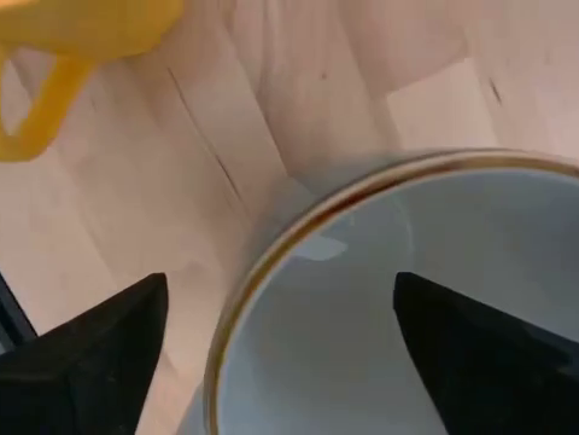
Q: What depth does the camera see the spot at pixel 281,123 at?
A: Maybe 170 mm.
Q: Which has the larger depth value, the spot at pixel 220,19 or the teal mug seen at 349,326?
A: The more distant is the teal mug seen at 349,326.
Q: Give the depth of the spot at pixel 279,98 relative to the camera.
A: It's about 168 mm away.
Q: Does the camera see the spot at pixel 124,62 at a greater distance than the spot at pixel 165,370? True or false?
A: False.
